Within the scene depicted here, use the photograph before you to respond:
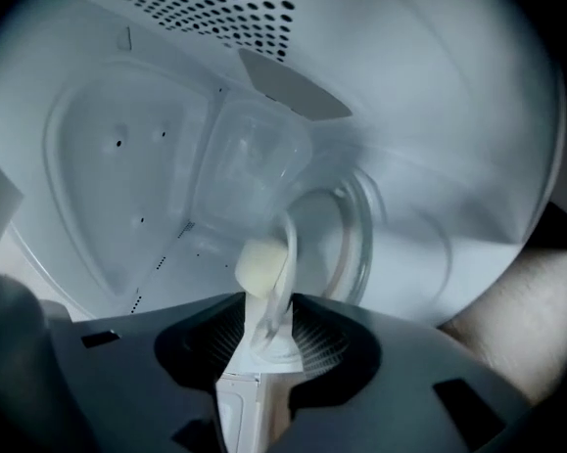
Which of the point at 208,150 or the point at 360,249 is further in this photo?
the point at 208,150

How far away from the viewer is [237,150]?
0.785ft

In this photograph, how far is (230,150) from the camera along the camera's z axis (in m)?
0.237

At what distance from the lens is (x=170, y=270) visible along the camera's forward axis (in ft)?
0.689

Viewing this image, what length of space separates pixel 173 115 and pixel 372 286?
24.7 centimetres

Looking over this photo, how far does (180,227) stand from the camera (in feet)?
0.883

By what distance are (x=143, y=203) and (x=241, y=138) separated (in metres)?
0.186

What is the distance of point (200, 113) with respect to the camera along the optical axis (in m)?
0.157

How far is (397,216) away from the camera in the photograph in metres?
0.084

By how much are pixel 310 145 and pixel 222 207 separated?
0.215 meters

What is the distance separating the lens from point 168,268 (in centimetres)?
20.9

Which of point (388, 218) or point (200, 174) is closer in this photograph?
point (388, 218)

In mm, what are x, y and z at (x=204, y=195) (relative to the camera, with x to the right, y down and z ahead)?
(-165, -66, 280)

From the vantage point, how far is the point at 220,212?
307 mm

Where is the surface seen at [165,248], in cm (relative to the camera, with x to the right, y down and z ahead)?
(-21.3, 4.0, 22.0)

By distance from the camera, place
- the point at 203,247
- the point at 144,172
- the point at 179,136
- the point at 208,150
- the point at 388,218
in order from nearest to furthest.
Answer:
the point at 388,218 < the point at 144,172 < the point at 179,136 < the point at 208,150 < the point at 203,247

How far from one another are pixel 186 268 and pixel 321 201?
25.4cm

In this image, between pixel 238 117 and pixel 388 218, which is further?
pixel 238 117

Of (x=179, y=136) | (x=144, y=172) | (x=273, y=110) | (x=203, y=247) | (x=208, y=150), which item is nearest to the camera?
(x=144, y=172)

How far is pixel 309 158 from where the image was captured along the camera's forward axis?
24.0 centimetres

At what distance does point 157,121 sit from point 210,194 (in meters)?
0.184

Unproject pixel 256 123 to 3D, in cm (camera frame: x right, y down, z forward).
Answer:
(-4.3, -17.3, 21.5)

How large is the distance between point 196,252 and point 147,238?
0.112 m
